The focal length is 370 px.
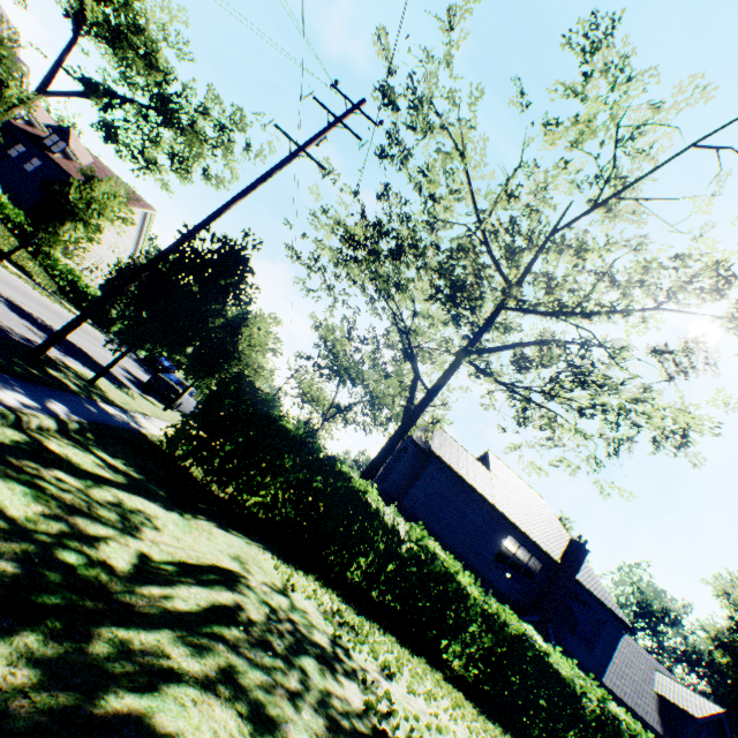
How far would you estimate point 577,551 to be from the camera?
21.8m

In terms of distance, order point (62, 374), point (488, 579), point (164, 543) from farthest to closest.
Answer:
point (488, 579), point (62, 374), point (164, 543)

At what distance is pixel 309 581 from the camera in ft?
26.3

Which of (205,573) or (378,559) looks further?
(378,559)

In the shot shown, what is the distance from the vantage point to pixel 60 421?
675cm

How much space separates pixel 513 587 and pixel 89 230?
29.8 meters

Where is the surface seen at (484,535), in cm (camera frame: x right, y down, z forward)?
(675, 970, 2148)

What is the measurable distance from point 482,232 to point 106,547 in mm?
11242

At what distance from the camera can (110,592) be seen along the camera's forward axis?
3.74 m

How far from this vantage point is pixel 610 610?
2161 cm

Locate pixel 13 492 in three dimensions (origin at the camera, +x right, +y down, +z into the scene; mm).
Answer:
(-3969, 1383, 4117)

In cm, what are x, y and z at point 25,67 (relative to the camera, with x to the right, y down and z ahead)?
(-2420, -2127, 2603)

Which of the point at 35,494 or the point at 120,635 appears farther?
the point at 35,494

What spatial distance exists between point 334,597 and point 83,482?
5.57 m

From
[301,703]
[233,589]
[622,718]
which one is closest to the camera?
[301,703]

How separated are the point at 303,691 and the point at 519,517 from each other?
72.3 feet

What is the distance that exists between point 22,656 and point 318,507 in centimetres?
875

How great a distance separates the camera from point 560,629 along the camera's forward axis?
69.5 ft

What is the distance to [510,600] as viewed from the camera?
21.0m

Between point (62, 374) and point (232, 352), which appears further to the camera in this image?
point (232, 352)

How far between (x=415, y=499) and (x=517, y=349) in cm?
1259

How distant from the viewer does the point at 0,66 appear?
42.1 feet

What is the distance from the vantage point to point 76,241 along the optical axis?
19.9 metres
